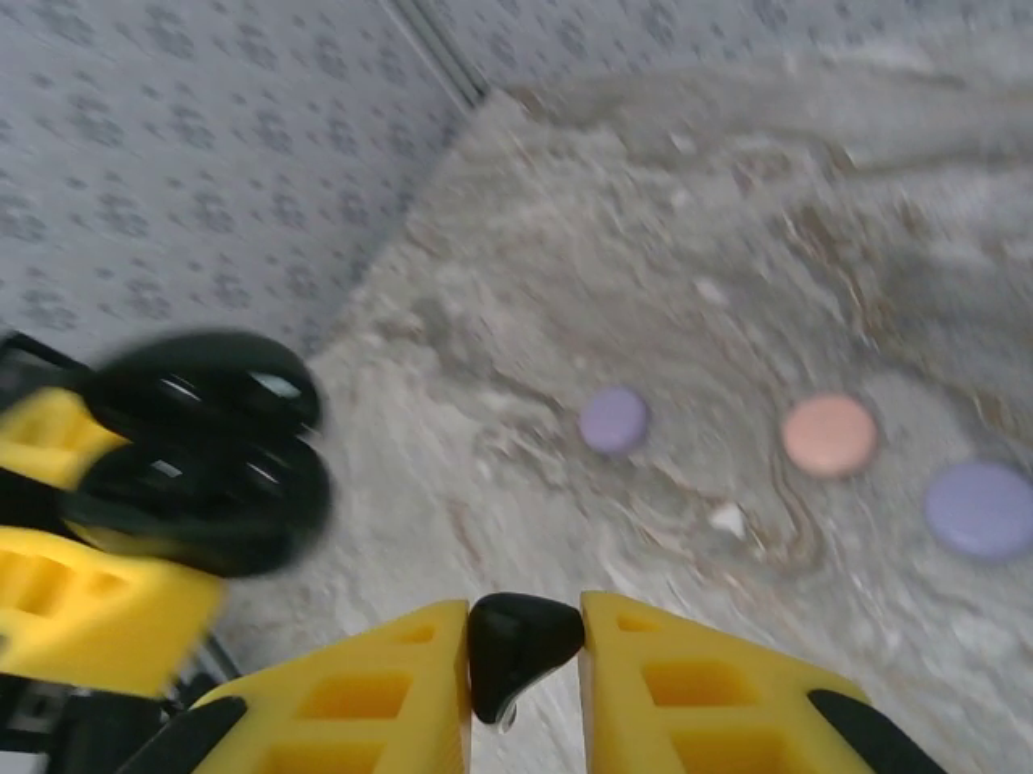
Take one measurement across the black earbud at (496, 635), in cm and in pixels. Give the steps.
Real span ~ 1.4 cm
Edge pixels: (471, 612), (542, 678)
Span in pixels = sqrt((542 - 471)**2 + (678 - 612)**2) = 97 px
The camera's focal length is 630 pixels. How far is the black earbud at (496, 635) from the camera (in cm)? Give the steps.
Depth = focal length * real span / span in pixels = 630 * 1.4 / 97 = 9.1 cm
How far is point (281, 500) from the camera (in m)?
0.119
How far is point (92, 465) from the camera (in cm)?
12.2
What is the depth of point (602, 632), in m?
0.077
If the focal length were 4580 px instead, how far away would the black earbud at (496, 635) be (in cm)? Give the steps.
Depth = focal length * real span / span in pixels = 4580 * 1.4 / 97 = 66.1 cm
